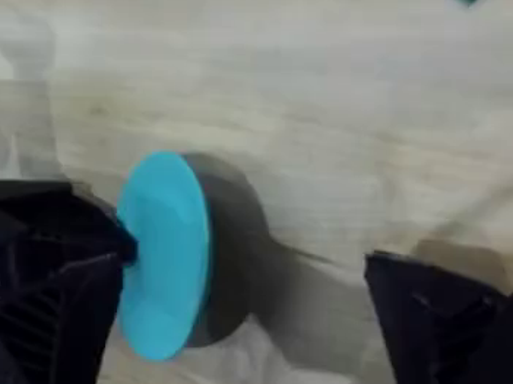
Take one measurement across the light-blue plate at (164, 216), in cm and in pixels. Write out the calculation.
Actual size ~ 11.3 cm
Edge pixels: (163, 152), (166, 358)
Apparent size = sqrt((166 - 163)**2 + (358 - 152)**2) = 206 px
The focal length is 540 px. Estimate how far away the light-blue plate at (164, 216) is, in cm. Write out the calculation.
Distance = focal length * actual size / apparent size = 540 * 11.3 / 206 = 29.6 cm
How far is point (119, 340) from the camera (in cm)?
34.2
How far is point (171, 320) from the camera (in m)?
0.28
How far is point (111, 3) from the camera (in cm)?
35.1
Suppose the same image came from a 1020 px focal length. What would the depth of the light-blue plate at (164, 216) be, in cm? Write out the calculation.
Distance = focal length * actual size / apparent size = 1020 * 11.3 / 206 = 56.0 cm
